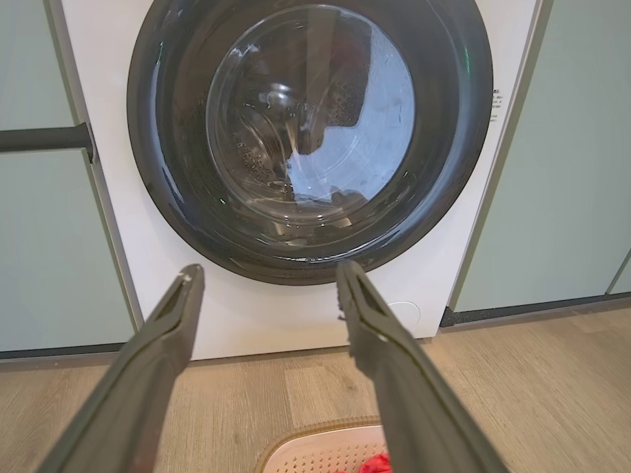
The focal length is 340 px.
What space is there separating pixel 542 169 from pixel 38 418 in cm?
102.5

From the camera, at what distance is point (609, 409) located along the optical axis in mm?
682

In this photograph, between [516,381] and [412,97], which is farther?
[516,381]

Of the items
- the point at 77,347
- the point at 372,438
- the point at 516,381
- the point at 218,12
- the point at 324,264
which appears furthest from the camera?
the point at 516,381

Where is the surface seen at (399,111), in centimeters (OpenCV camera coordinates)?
(11.9, -18.0, 49.4)

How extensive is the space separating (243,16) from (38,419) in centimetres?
76.8

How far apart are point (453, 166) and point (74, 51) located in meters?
0.53

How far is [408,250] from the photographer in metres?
0.62

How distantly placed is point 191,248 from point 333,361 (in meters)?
0.40

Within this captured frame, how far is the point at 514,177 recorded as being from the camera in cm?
61.7

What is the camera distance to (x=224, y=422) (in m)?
0.60

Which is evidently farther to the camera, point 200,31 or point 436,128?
point 436,128

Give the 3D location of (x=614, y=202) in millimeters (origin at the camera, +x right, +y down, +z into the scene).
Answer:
(599, -69, 716)

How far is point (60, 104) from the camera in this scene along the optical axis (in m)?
0.40

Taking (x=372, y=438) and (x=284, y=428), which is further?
(x=284, y=428)

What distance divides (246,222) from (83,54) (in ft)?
1.00

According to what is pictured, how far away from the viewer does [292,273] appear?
0.56 meters

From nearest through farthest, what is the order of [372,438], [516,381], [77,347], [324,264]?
[372,438], [324,264], [77,347], [516,381]

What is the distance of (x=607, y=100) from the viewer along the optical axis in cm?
58.7

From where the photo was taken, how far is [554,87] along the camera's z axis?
548mm

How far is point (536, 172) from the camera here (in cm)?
62.3

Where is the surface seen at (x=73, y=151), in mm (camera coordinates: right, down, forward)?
(-337, -118, 431)

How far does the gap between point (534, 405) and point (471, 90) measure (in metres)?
0.60
